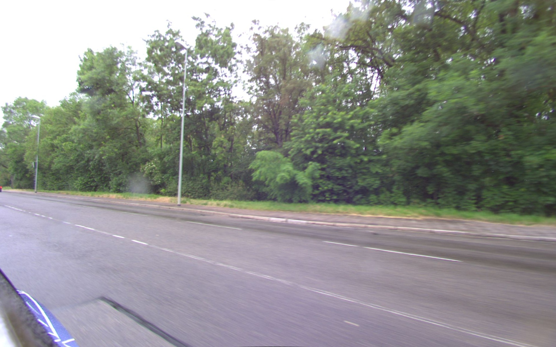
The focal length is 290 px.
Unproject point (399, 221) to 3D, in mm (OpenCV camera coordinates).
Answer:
(5034, 1898, 11565)

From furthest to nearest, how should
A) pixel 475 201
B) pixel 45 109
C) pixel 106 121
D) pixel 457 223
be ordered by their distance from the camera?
pixel 45 109
pixel 106 121
pixel 475 201
pixel 457 223

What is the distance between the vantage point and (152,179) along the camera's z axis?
2647 centimetres

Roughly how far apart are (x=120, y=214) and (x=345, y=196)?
38.3ft

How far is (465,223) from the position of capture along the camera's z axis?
11.3m

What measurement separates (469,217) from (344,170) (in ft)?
19.5

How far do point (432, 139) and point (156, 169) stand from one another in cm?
2263

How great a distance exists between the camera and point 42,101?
54.7 meters

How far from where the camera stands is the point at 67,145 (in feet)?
113

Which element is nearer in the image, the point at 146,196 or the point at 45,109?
the point at 146,196

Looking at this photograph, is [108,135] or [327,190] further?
[108,135]

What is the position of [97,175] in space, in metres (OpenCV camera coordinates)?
(-21.21, 0.33, 34.72)

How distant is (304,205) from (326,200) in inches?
87.2

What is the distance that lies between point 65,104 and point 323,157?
42.7 metres

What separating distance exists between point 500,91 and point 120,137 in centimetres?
3149

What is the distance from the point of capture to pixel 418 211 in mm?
13350

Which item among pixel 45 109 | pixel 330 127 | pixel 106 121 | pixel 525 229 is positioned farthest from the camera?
pixel 45 109

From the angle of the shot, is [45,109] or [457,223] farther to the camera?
[45,109]

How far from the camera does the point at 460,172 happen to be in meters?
13.8

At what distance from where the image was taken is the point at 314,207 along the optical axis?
50.0 feet

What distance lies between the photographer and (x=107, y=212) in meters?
14.4

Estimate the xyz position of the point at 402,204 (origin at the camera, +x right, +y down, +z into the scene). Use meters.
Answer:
(6.88, 1.68, 15.38)

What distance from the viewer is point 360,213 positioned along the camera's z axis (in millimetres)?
13971
